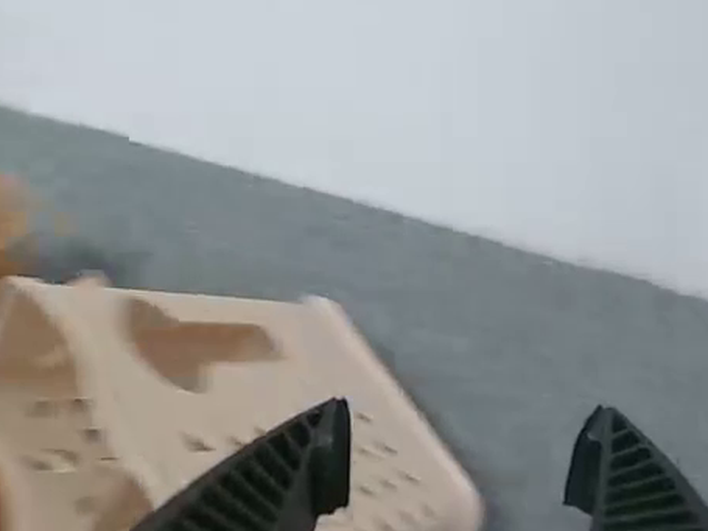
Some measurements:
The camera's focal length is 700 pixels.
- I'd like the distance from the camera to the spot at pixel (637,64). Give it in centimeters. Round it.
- 46 cm
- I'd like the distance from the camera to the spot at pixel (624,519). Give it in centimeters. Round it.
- 9 cm
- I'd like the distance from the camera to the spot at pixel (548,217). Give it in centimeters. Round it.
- 55 cm
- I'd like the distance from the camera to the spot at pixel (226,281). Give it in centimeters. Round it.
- 49 cm
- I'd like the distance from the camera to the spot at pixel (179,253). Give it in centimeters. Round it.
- 51 cm
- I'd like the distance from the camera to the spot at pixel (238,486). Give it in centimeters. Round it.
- 10 cm
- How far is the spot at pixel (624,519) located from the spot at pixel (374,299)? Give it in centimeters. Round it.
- 40 cm
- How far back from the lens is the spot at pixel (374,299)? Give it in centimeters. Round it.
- 49 cm
